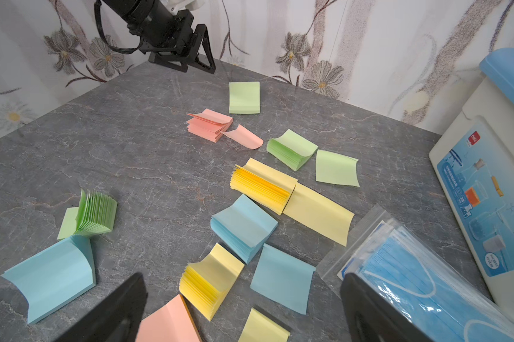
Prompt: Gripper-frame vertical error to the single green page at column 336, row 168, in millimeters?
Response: down by 87 mm

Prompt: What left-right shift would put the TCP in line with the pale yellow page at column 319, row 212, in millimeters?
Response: right by 130 mm

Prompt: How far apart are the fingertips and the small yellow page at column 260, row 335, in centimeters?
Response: ~20.9 cm

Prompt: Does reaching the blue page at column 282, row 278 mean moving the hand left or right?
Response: right

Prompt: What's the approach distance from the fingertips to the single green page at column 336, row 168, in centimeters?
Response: ~30.2 cm

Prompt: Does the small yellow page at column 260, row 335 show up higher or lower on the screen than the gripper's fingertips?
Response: lower

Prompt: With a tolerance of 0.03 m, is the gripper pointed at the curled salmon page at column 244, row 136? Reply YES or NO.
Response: NO

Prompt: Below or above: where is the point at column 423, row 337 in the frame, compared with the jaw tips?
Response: below

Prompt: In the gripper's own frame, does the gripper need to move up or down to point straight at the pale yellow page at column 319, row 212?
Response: down

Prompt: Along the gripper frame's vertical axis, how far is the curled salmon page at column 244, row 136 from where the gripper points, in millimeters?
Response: down by 50 mm

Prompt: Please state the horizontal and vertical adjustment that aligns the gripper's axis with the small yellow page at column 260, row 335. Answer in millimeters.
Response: right by 21 mm, then down by 194 mm

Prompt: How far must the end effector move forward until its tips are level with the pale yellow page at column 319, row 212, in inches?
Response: ~8.6 in

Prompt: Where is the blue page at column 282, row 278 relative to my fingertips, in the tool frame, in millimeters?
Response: right by 55 mm, then down by 167 mm, then forward by 129 mm

